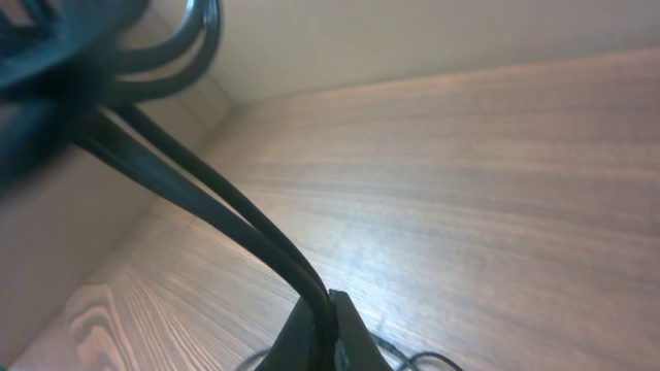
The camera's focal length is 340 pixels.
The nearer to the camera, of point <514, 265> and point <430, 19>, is point <514, 265>.
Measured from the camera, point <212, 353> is 40.8 cm away.
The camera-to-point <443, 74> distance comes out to 51.6 cm.
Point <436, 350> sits 27.8 cm from the camera.
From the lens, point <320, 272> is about 39.9 cm away.
